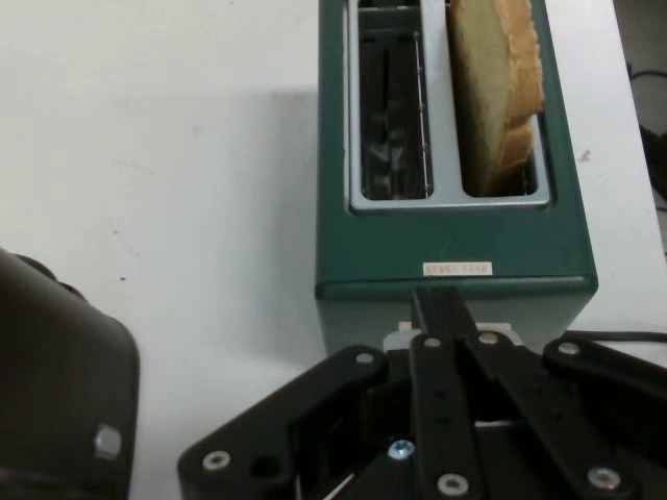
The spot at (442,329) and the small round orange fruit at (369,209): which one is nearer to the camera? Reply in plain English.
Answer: I don't see the small round orange fruit anywhere in the frame.
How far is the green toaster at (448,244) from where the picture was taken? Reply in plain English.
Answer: It's roughly 11.1 inches from the lens.
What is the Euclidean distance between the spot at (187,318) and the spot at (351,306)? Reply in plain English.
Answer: That's roughly 7.7 inches.
